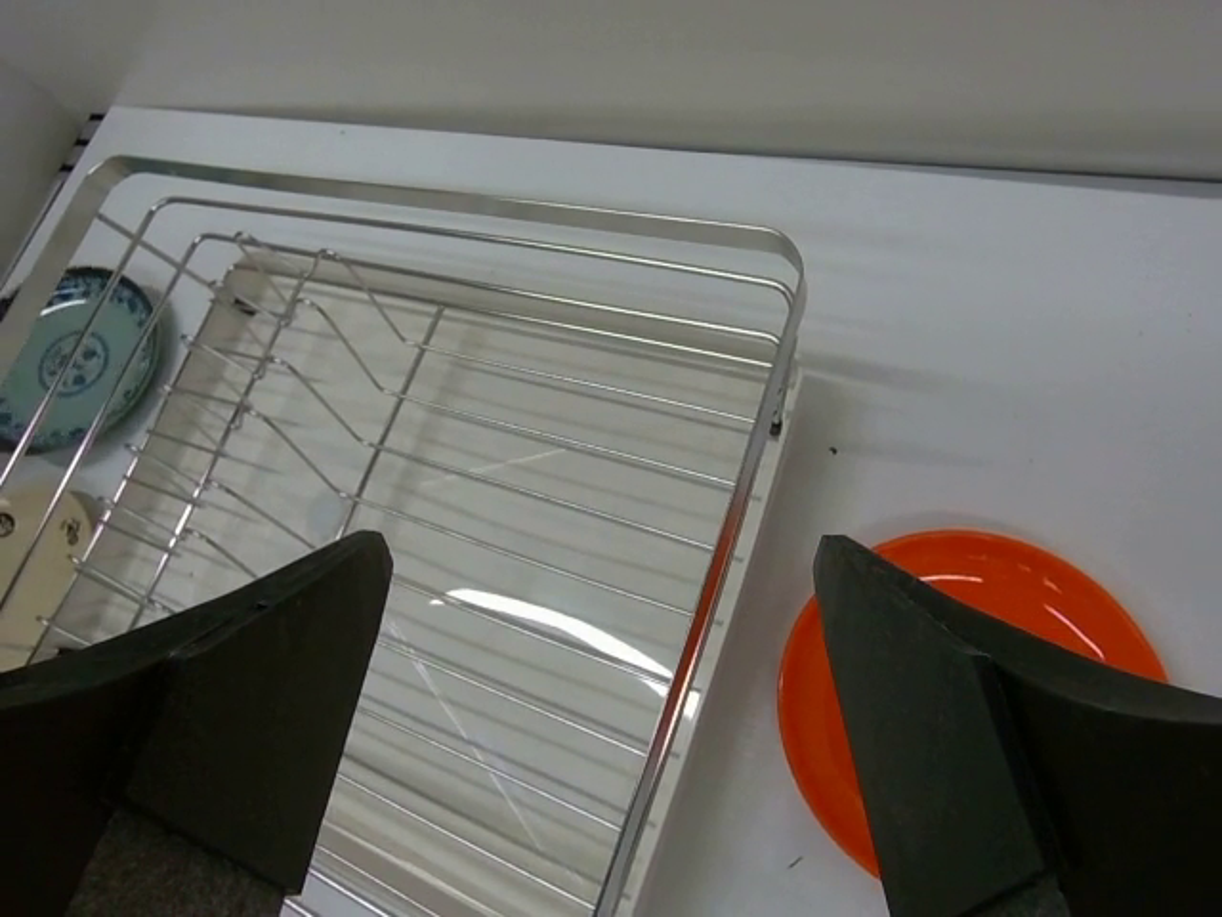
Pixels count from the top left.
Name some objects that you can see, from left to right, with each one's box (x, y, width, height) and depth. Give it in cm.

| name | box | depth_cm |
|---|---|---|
| blue patterned bowl | [0, 267, 160, 186] | 55.4 |
| beige plate | [0, 483, 94, 188] | 50.4 |
| metal dish rack | [13, 160, 791, 755] | 39.9 |
| orange plate | [779, 529, 388, 346] | 31.7 |

